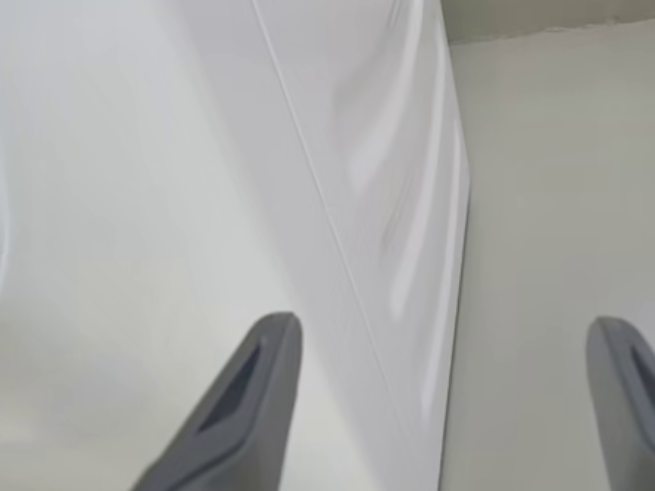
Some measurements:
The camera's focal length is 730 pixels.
What depth would a depth sensor at the camera report for the spot at (527, 12)?
Answer: approximately 88.3 centimetres
The spot at (582, 171) or the spot at (159, 2): which one is farther away from the camera?
Answer: the spot at (582, 171)
What's the camera's distance to the spot at (56, 396)?
Answer: approximately 35.0 centimetres
From this vantage point, how far off is the spot at (142, 356)?
Answer: approximately 31.3 centimetres
Camera-to-spot at (94, 462) range?
Answer: approximately 38.9 centimetres
What distance separates the spot at (318, 300) from the camera?
Answer: approximately 28.7 centimetres
